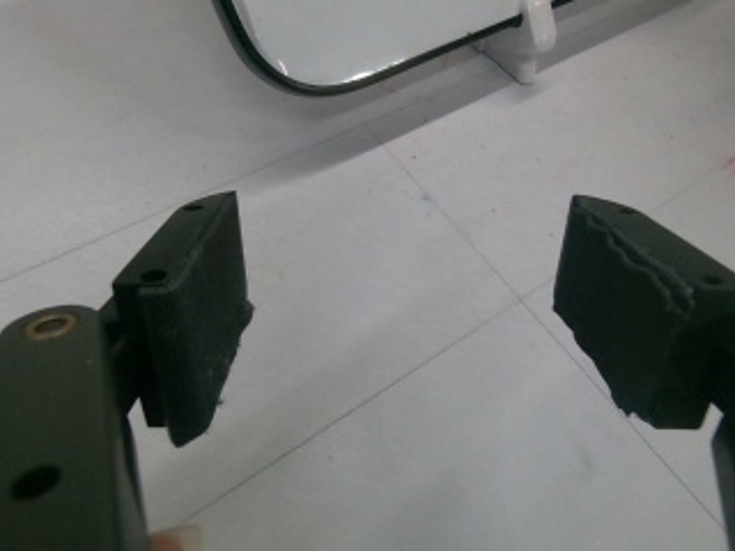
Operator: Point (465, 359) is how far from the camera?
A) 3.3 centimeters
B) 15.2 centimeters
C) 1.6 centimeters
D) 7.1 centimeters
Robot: B
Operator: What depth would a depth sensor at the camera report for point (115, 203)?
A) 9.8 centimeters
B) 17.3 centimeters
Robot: B
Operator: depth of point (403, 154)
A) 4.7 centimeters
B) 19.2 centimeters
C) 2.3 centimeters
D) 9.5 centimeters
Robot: B
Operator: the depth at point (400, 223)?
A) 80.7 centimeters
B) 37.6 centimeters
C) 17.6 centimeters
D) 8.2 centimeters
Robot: C
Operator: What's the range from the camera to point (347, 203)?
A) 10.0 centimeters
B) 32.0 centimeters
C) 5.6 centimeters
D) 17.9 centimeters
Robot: D
